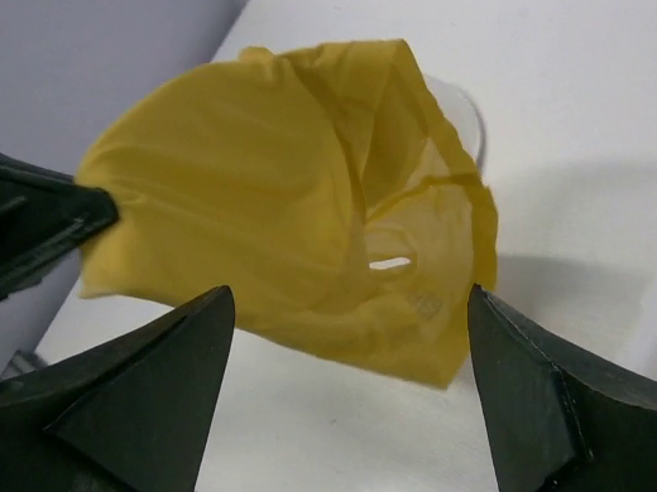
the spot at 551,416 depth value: 7.8 centimetres
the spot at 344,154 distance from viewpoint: 25.2 centimetres
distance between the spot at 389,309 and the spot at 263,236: 7.2 centimetres
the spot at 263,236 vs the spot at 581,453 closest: the spot at 581,453
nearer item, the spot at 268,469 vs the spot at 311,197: the spot at 311,197
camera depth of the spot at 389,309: 24.6 centimetres
